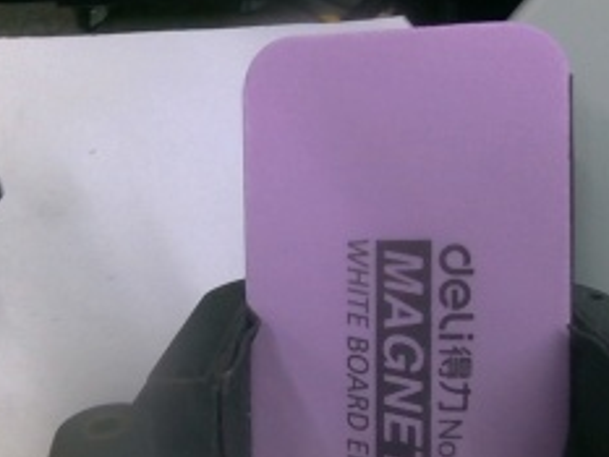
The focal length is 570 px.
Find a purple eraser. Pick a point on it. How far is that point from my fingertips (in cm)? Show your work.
Where the fingertips would meet: at (394, 320), depth: about 11.2 cm
Purple eraser: at (409, 121), depth: about 8.5 cm
Ahead = object depth - fingertip depth = 8.5 - 11.2 = -2.7 cm
Right of the fingertips: about 0.0 cm
Down from the fingertips: about -3.1 cm
Straight-line distance = sqrt(ahead^2 + right^2 + down^2) = sqrt((-2.7)^2 + 0.0^2 + (-3.1)^2) = 4.1 cm
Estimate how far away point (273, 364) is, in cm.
8.9
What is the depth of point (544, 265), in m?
0.084
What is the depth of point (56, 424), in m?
0.234
